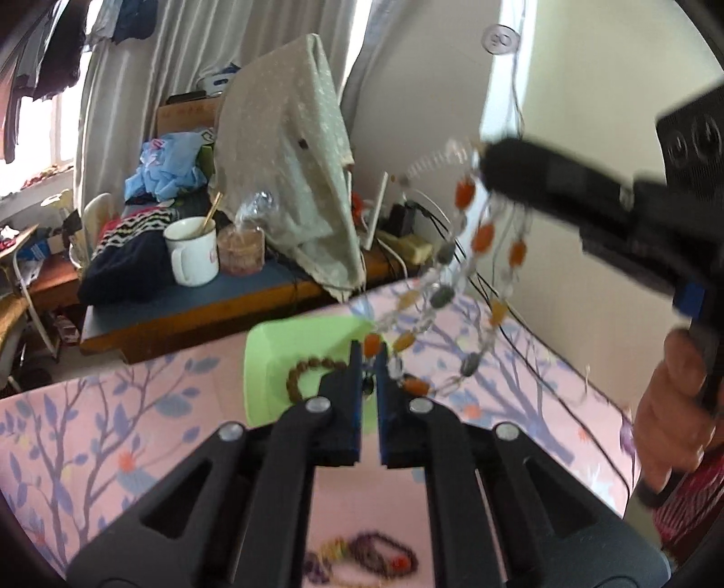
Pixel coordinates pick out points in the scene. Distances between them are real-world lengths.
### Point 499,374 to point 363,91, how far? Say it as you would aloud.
Seventy-five centimetres

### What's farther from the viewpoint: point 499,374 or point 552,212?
Point 499,374

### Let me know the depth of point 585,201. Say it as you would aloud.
Five centimetres

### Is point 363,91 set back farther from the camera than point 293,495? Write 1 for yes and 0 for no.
1

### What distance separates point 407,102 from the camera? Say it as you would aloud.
Fifty-three centimetres

